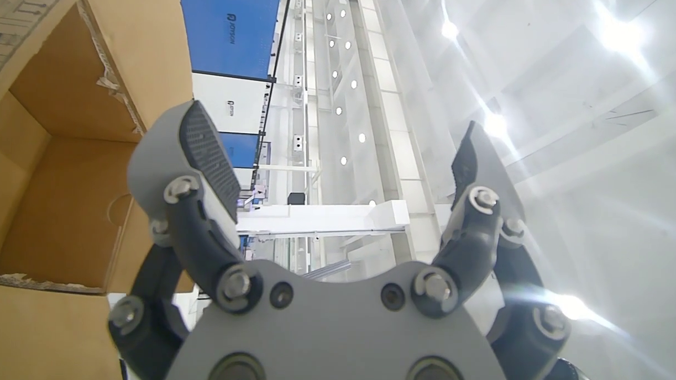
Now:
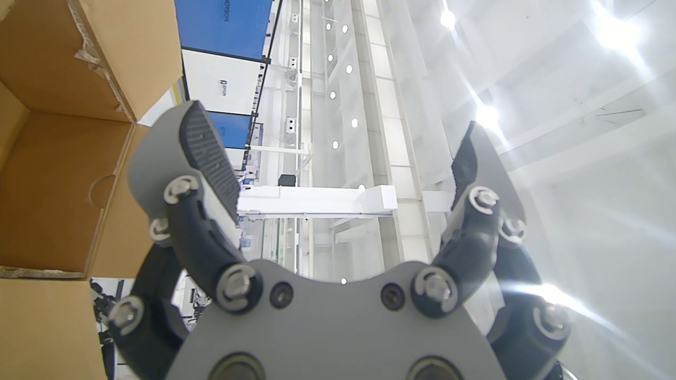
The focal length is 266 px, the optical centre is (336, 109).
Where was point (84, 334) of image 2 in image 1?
[102, 346]
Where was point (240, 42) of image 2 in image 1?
[246, 63]
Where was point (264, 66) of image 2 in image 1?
[270, 85]
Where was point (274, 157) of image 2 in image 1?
[282, 175]
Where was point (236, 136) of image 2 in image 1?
[245, 156]
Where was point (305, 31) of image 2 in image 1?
[309, 49]
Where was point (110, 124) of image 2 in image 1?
[127, 145]
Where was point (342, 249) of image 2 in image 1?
[355, 269]
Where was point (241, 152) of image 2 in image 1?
[249, 171]
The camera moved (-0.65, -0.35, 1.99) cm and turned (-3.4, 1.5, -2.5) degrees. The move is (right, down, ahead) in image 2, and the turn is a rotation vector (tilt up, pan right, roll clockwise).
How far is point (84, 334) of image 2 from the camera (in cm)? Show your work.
In image 1: (102, 346)
Lens distortion: too large to triangulate
Estimated depth ≈ 26.6 cm
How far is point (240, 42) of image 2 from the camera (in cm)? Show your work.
In image 1: (246, 63)
Lens distortion: small
Without the rotation = (246, 63) rotated by (3.4, -1.5, 2.5) degrees = (239, 42)
Parallax in x = 239 - 240 = -1 px, too small to triangulate
Estimated depth ≈ 294.8 cm
